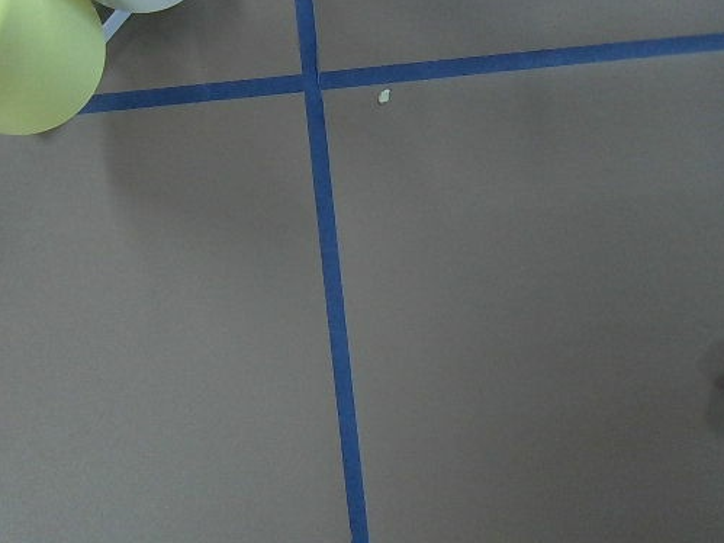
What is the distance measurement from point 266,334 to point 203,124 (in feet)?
0.394

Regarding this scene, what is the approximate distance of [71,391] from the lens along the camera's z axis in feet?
1.191

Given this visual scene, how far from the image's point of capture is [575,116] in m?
0.379

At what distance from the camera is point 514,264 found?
14.95 inches

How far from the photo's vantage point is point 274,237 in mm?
368

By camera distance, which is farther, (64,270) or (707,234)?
(707,234)

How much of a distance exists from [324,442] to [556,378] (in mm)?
134

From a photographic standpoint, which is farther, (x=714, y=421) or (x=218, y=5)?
(x=714, y=421)

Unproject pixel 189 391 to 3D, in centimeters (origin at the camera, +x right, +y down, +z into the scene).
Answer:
(-9.5, 6.6, 36.8)

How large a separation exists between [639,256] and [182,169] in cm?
25.7

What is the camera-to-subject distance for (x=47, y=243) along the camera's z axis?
1.176 feet

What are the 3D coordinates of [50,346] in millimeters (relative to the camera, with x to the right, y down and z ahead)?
(-170, 41, 361)

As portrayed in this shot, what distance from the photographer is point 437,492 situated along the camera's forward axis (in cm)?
38.2

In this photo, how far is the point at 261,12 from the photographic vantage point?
0.363 metres

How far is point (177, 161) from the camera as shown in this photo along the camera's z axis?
0.362m

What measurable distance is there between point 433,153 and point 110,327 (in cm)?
20.1

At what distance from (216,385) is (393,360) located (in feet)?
0.324

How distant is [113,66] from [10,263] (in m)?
0.121

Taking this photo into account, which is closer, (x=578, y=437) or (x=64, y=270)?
(x=64, y=270)

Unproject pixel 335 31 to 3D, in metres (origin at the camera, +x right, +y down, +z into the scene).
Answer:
(-0.014, -0.131, 0.366)

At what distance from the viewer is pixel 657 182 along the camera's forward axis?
38.4 centimetres
